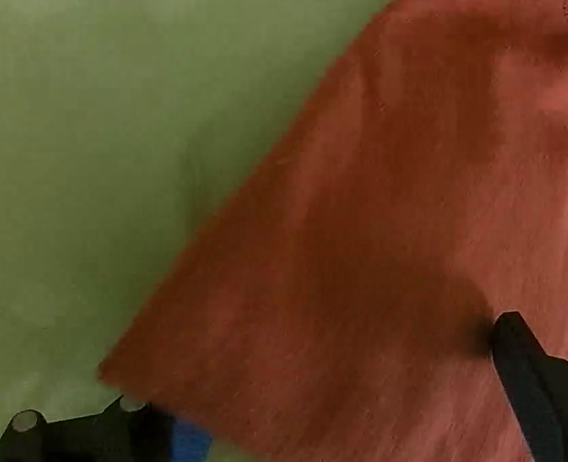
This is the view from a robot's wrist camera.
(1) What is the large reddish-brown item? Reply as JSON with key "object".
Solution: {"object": "cloth"}
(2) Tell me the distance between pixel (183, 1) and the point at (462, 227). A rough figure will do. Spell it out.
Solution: Eleven centimetres
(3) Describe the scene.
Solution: A reddish-brown piece of fabric lies over a plain green surface, with one corner pointing to the lower left. Dark gripper parts show at the bottom left and bottom right, and a small patch of blue is visible at the bottom. The picture is somewhat blurry.
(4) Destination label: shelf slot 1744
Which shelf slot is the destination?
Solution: Slot 1744
